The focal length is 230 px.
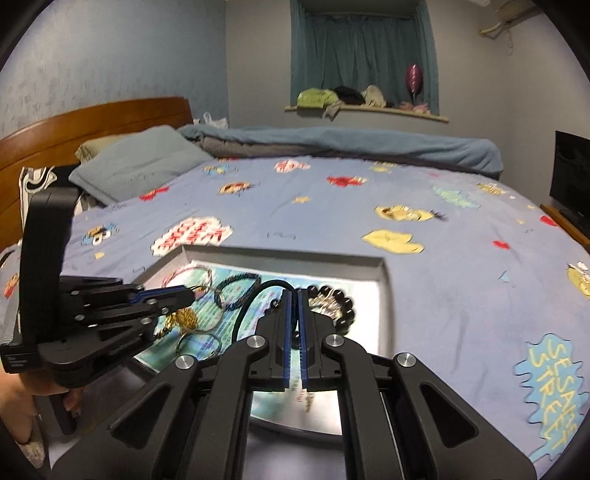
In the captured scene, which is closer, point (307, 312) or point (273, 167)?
point (307, 312)

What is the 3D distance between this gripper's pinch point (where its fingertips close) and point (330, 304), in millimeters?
99

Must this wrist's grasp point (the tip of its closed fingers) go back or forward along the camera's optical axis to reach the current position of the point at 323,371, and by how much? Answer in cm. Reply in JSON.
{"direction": "back", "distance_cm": 6.3}

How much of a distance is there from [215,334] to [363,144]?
1029mm

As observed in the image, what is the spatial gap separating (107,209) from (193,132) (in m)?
0.878

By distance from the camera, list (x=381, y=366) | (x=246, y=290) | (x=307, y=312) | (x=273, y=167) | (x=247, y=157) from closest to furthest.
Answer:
(x=381, y=366) → (x=307, y=312) → (x=246, y=290) → (x=273, y=167) → (x=247, y=157)

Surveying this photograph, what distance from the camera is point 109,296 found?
0.458 ft

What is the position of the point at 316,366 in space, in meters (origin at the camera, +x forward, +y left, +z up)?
(0.068, -0.009, -0.042)

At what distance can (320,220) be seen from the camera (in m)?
0.428

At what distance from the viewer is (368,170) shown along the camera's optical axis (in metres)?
0.795

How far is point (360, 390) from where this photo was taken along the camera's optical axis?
5.3 centimetres

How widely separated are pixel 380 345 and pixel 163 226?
487mm

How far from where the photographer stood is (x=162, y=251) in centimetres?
36.7

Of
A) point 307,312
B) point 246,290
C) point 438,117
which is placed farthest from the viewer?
point 438,117

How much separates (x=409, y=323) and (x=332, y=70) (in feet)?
9.454

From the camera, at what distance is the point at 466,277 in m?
0.234

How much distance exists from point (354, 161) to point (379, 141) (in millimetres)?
182

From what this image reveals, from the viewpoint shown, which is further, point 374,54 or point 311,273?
point 374,54

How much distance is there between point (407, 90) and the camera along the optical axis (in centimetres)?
198.3

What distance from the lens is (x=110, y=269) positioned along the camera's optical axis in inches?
12.49

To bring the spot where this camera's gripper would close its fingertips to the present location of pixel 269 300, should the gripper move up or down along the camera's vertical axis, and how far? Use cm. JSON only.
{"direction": "down", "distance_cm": 3.0}

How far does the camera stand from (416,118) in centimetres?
168.8

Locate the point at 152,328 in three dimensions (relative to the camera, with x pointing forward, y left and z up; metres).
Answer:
(0.120, 0.091, -0.056)

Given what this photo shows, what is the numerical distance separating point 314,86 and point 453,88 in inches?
58.77

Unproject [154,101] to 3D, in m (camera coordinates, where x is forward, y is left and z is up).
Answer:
(1.170, 0.979, 1.000)

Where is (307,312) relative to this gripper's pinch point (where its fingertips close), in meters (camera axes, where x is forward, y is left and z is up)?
(-0.029, -0.006, 0.004)

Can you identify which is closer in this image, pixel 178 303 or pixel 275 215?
pixel 178 303
